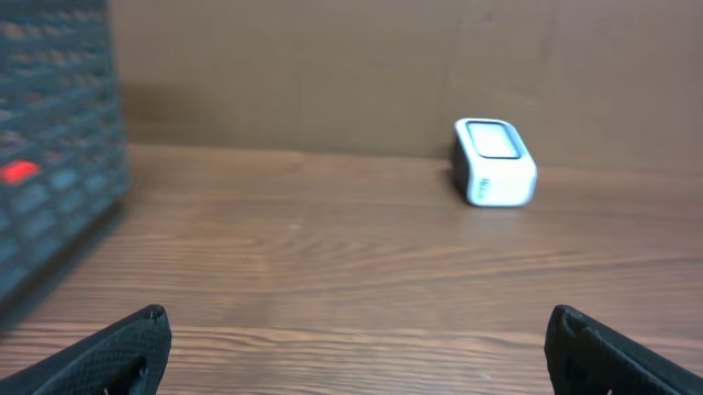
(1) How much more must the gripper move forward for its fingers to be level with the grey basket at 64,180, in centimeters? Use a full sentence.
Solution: The approach-axis offset between the TCP and the grey basket at 64,180 is 20.1 centimeters.
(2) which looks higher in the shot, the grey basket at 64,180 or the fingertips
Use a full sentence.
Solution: The grey basket at 64,180 is higher in the shot.
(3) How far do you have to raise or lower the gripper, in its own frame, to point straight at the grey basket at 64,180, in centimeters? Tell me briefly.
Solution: The gripper should go 4.4 centimeters down.
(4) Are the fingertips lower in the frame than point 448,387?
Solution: No.
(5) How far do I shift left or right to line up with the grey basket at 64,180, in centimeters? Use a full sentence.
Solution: With respect to the gripper tips, the lateral displacement of the grey basket at 64,180 is 24.1 centimeters left.
